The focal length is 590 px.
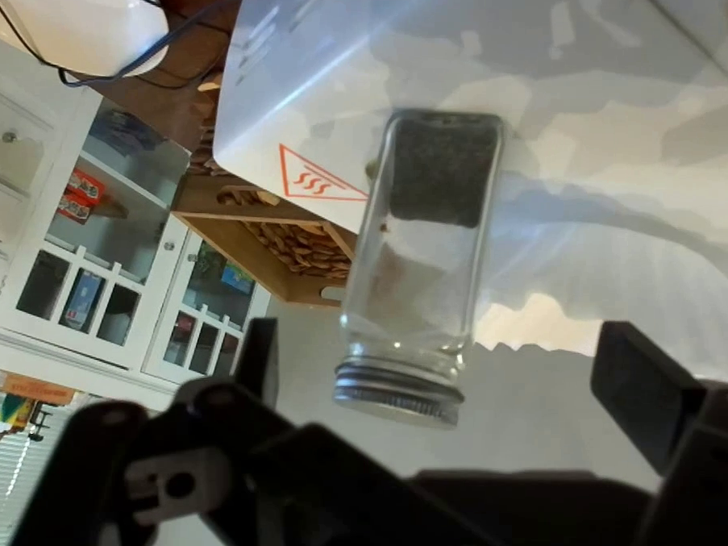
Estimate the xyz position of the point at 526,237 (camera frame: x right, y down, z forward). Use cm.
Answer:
(6.9, -1.5, 25.9)

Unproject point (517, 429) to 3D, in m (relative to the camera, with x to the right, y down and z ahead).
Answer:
(0.448, 0.462, 1.777)

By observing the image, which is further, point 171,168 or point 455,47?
point 171,168

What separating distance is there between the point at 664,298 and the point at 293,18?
184mm

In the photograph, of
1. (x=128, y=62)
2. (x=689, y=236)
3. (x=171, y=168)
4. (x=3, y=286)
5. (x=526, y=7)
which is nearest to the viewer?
(x=526, y=7)

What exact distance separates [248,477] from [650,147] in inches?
6.96

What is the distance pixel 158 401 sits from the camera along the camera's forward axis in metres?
1.982

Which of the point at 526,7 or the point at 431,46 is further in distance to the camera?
the point at 431,46

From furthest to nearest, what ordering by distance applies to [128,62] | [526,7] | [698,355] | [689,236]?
[128,62] > [689,236] > [698,355] > [526,7]

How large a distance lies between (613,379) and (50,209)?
1756 mm

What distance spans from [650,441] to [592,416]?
170.2cm

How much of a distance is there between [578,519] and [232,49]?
0.279 meters

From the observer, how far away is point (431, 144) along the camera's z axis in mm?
213

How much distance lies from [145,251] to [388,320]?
193.2 centimetres

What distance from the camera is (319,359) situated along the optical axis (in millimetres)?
2256

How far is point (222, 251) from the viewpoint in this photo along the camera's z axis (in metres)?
0.711

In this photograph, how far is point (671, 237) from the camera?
263 millimetres

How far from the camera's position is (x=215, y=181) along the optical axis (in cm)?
62.0

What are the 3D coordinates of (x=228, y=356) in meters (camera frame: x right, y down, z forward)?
(-0.534, 0.330, 2.291)

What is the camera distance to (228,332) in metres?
2.296

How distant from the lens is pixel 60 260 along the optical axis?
67.09 inches

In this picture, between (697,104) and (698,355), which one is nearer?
(697,104)

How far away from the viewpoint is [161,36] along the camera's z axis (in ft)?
1.591
